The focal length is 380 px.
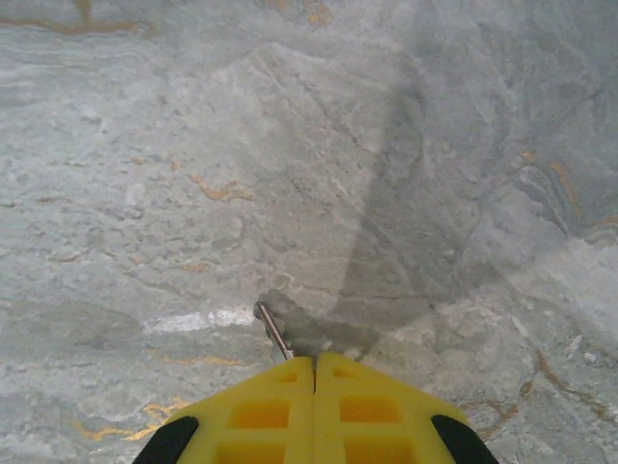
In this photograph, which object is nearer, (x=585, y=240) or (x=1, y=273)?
(x=585, y=240)

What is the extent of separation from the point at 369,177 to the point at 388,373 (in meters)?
0.05

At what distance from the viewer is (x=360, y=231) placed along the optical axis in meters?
0.09

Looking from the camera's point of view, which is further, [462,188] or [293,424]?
[462,188]

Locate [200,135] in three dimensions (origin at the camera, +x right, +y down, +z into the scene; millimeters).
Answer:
(-26, -23, 90)

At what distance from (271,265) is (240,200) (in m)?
0.02

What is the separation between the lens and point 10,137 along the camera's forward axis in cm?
9.5

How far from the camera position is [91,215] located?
0.321ft

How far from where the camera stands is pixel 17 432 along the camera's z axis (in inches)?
4.66

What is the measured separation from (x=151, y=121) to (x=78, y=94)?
1.9 centimetres

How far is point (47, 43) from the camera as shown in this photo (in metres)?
0.09

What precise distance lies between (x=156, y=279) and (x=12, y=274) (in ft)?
0.14

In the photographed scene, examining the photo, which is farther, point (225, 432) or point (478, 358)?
point (478, 358)

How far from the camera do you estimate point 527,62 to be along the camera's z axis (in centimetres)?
7.8

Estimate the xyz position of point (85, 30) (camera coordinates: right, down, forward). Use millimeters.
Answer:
(-52, -47, 87)

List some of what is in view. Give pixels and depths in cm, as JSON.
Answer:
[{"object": "thin silvery key", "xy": [273, 331], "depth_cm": 9.9}]

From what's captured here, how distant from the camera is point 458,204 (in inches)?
3.40

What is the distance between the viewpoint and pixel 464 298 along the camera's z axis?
0.09 metres
